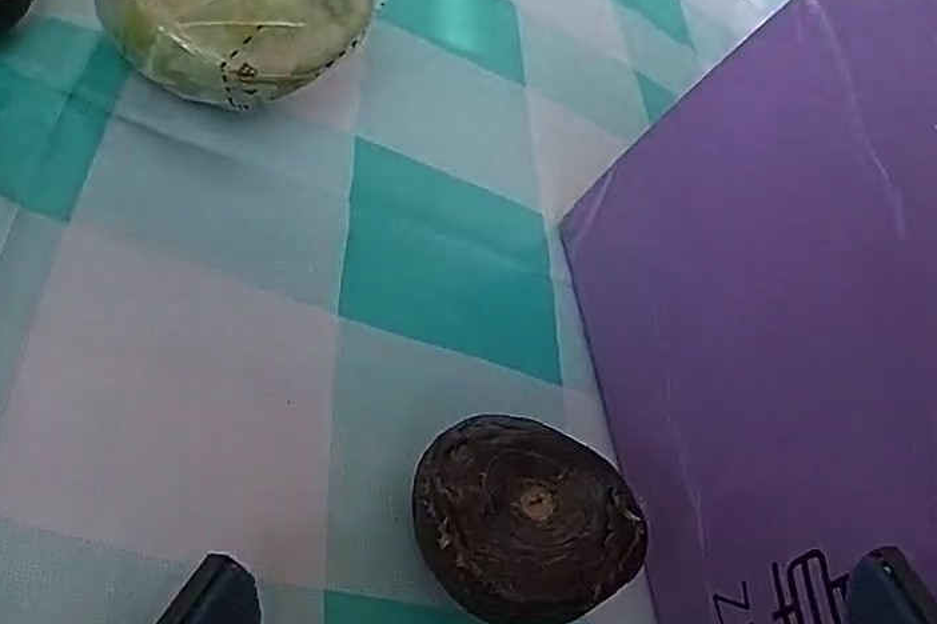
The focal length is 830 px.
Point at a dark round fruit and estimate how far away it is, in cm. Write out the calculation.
Location: (526, 523)
Opposite edges: (456, 426), (588, 610)
Span in pixels = √((588 − 456)² + (610 − 426)²) = 226 px
Real span ≈ 3.9 cm
Distance = focal length × real span / span in pixels = 830 × 3.9 / 226 = 14.3 cm
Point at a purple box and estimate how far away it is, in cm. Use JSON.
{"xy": [874, 307], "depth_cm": 13.1}
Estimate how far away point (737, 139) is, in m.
0.174
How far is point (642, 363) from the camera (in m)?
0.183
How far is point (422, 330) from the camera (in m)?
0.173
